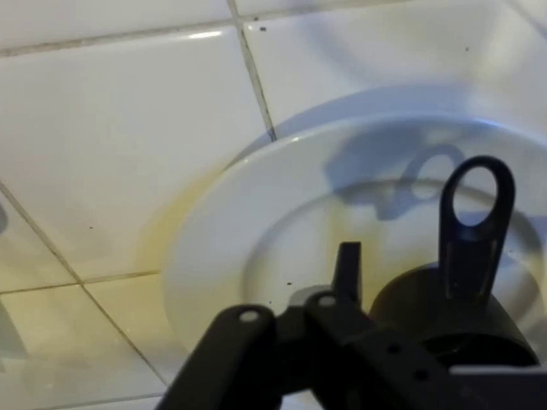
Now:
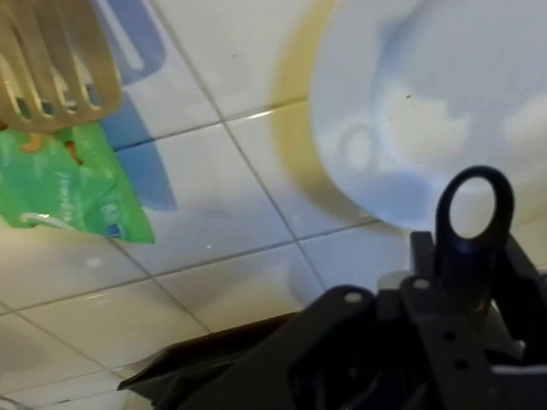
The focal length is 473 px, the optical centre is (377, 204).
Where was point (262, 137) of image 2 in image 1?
[127, 300]
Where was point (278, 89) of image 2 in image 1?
[142, 260]
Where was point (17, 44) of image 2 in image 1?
out of view
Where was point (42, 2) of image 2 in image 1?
out of view
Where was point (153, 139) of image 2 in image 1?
out of view
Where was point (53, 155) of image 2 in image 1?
out of view
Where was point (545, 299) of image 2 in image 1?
on the gripper
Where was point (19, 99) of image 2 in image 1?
out of view
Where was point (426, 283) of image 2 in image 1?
on the gripper
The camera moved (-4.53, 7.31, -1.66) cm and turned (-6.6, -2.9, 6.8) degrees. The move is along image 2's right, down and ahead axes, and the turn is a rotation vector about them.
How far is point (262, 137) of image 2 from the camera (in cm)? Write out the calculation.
In image 1: (127, 300)
Lens distortion: small
With the camera's turn undone = (127, 300) rotated by (6.6, 2.9, -6.8) degrees = (171, 269)
Parallax in y = 269 - 137 = 132 px
Pixels from centre = 269 - 204 = 65 px
Depth = (focal length * move down - pixels from centre * move ahead) / parallax = (473 * 7.31 - 65 * (-1.66)) / 132 = (3457.63 - (-107.9)) / 132 = 3565.53 / 132 = 27.0 cm
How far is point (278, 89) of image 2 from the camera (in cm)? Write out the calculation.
In image 1: (142, 260)
Lens distortion: small
With the camera's turn undone = (142, 260) rotated by (6.6, 2.9, -6.8) degrees = (178, 230)
Parallax in y = 230 - 89 = 141 px
Pixels from centre = 230 - 204 = 26 px
Depth = (focal length * move down - pixels from centre * move ahead) / parallax = (473 * 7.31 - 26 * (-1.66)) / 141 = (3457.63 - (-43.16)) / 141 = 3500.79 / 141 = 24.8 cm
